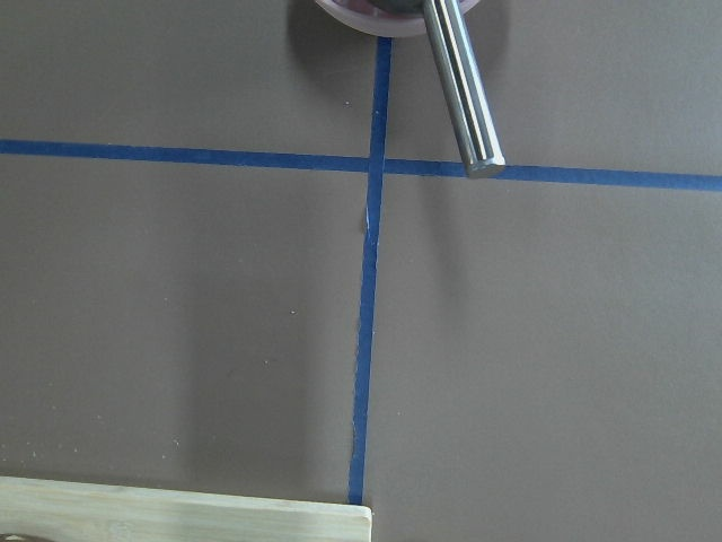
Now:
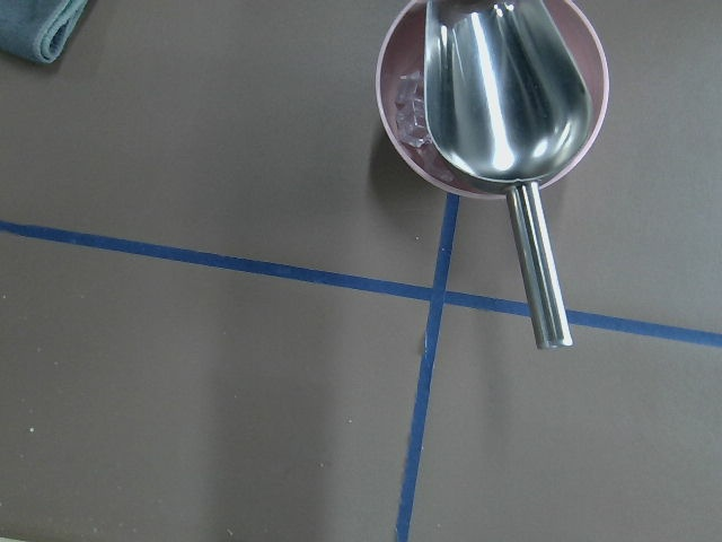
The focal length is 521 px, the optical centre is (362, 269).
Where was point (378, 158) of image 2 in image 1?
[295, 14]
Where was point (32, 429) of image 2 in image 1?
out of view
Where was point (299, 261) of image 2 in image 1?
[219, 143]
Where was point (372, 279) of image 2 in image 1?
[302, 154]
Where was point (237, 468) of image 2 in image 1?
[177, 373]
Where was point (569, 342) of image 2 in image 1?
[500, 161]
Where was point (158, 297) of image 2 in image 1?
[71, 199]
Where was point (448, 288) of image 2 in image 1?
[387, 156]
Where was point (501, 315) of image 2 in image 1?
[448, 179]
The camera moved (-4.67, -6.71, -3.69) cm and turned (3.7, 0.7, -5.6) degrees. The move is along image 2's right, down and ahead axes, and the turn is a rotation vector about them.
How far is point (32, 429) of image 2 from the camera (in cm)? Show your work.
In image 1: out of view, so can't triangulate
Depth by eye ~ 40.3 cm
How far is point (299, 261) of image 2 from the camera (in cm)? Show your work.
In image 1: (219, 143)
Lens distortion: small
With the camera's turn undone = (219, 143) rotated by (-3.7, -0.7, 5.6) degrees = (225, 164)
Shift in y = 164 - 261 = -97 px
Pixels from centre = 164 - 269 = -105 px
Depth = (focal length * move down - pixels from centre * move ahead) / shift = (521 * (-6.71) - (-105) * (-3.69)) / (-97) = (-3495.91 - 387.45) / (-97) = -3883.36 / (-97) = 40.0 cm
